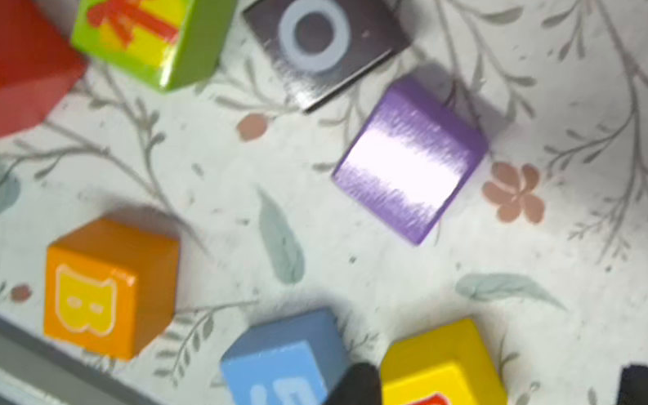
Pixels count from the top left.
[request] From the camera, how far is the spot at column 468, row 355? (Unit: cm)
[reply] Approximately 16.0 centimeters.
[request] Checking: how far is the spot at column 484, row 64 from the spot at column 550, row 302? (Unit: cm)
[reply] I get 6.8 centimeters.
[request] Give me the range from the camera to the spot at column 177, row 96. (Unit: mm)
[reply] 183 millimeters or so.
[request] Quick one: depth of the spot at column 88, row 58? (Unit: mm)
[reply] 190 millimeters.
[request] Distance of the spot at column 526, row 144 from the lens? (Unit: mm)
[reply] Close to 144 millimeters.
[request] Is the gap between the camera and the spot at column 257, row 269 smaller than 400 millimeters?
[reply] yes
